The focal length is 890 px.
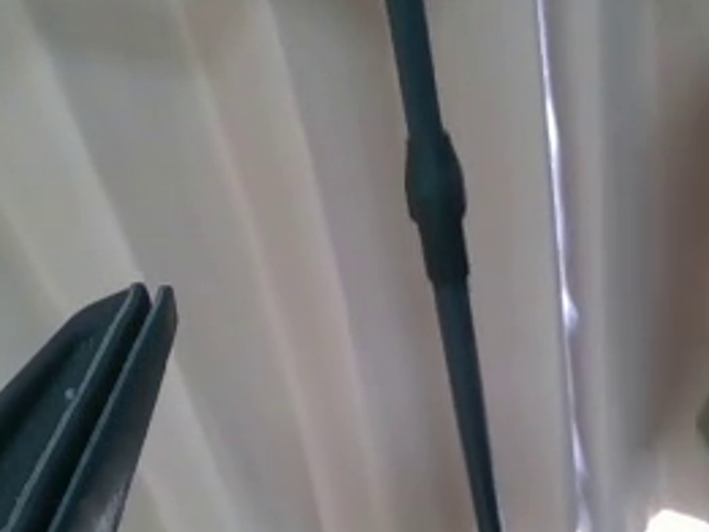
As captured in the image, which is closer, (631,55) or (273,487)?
(631,55)

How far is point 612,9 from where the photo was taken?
0.710 m

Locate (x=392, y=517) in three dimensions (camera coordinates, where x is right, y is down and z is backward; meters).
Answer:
(0.045, 0.295, -1.024)

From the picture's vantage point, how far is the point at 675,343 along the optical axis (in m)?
0.925

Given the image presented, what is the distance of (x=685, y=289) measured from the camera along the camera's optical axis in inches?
34.93

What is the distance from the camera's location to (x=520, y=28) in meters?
0.719

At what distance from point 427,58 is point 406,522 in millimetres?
699

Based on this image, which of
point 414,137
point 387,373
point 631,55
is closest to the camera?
point 414,137

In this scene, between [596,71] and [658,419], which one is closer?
[596,71]

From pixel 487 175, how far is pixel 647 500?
0.528 meters

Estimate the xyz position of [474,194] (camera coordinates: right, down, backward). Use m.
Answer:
(0.109, -0.064, -0.809)

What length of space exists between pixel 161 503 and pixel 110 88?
48.7 centimetres

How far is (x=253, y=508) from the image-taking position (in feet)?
3.276

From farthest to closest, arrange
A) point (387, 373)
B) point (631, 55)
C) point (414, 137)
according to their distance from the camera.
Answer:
point (387, 373) > point (631, 55) > point (414, 137)

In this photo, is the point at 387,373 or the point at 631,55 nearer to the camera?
the point at 631,55

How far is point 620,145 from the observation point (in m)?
0.785

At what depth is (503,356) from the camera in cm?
91.7

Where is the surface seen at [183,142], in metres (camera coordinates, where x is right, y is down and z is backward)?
(-0.138, -0.100, -0.754)

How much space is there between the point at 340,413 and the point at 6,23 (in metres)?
0.476

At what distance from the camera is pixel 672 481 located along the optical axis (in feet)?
3.475

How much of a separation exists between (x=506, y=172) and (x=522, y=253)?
9.1 cm

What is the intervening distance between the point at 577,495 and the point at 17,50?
769 millimetres

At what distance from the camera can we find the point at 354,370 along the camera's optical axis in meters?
0.901
